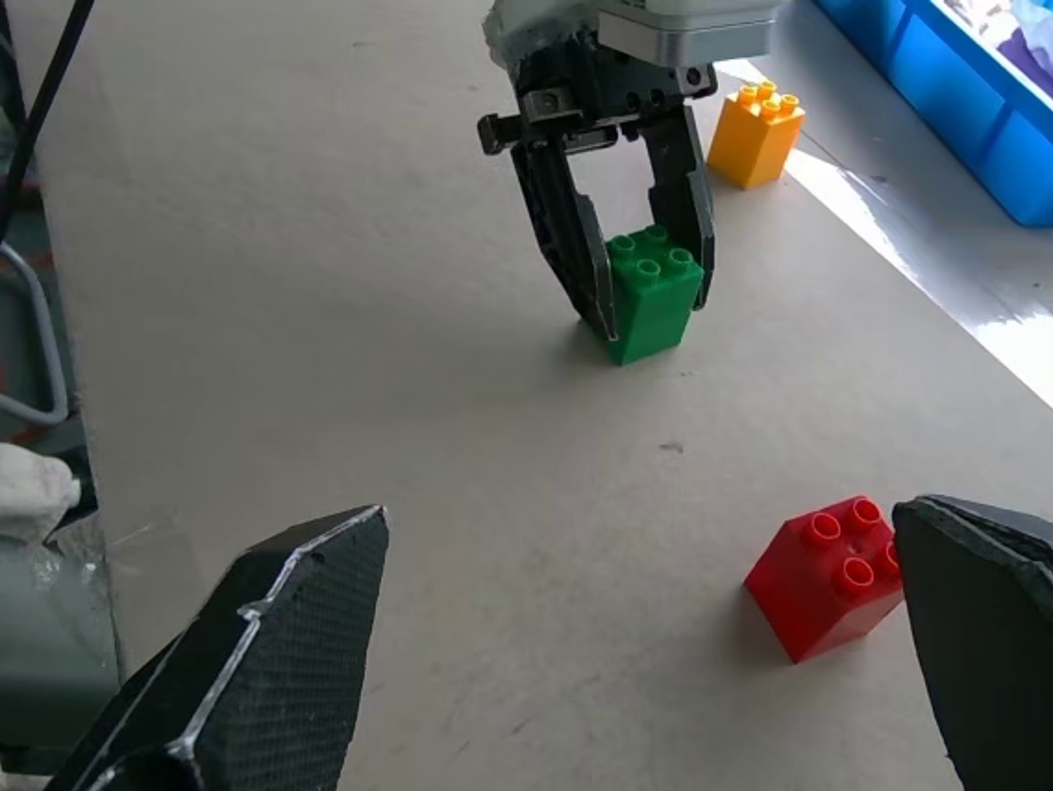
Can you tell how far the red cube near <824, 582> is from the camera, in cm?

19.6 cm

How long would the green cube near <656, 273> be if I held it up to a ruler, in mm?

47 mm

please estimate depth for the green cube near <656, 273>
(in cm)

25.4 cm

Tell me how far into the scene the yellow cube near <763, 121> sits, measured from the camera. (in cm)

33.8 cm

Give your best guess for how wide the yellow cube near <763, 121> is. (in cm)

3.7 cm

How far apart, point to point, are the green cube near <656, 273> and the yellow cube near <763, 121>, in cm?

14.0 cm

